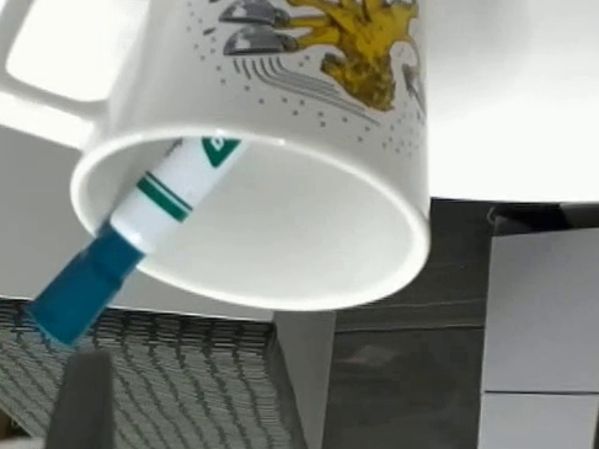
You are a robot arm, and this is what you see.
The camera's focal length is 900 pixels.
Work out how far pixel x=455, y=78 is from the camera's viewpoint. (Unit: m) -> ~0.303 m
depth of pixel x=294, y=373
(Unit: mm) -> ~1158 mm
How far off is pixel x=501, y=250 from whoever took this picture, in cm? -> ~184.4 cm
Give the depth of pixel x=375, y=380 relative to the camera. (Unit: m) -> ~2.609 m
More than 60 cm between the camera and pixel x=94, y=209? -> no
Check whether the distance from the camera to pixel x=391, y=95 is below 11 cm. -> no
